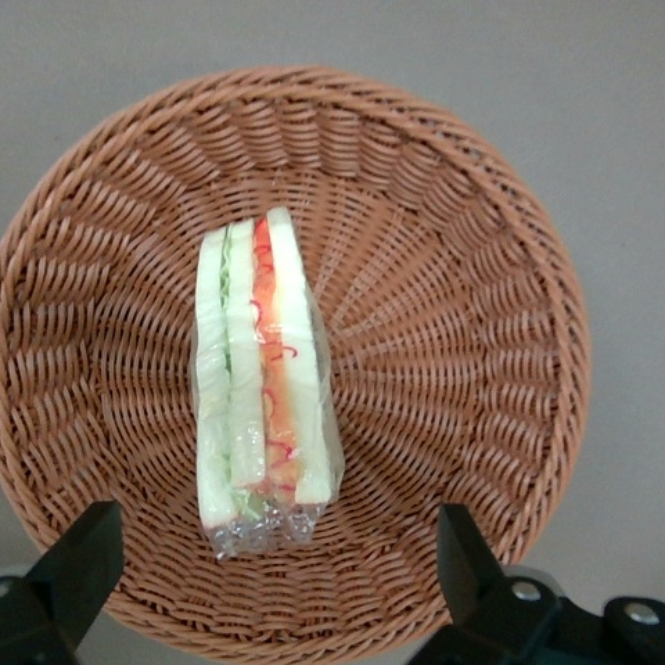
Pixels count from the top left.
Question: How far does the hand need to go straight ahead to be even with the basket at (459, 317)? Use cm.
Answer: 13.8 cm.

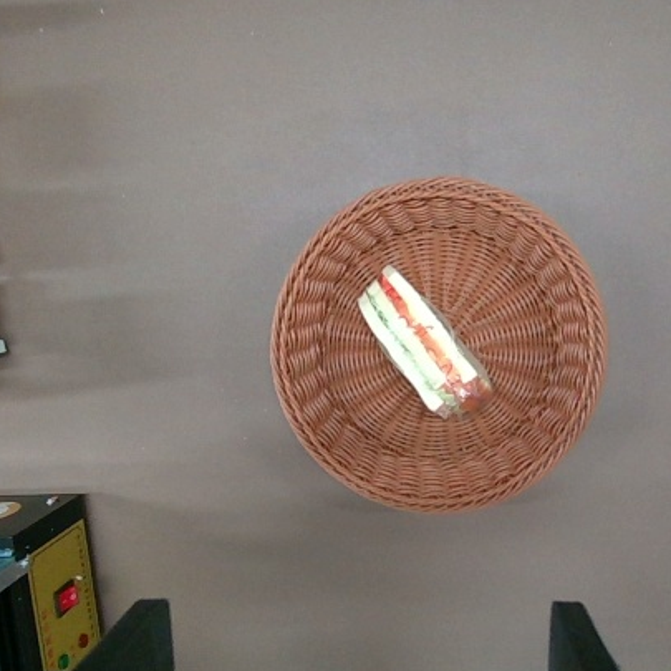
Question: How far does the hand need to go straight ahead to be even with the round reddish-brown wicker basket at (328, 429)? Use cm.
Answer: 43.4 cm.

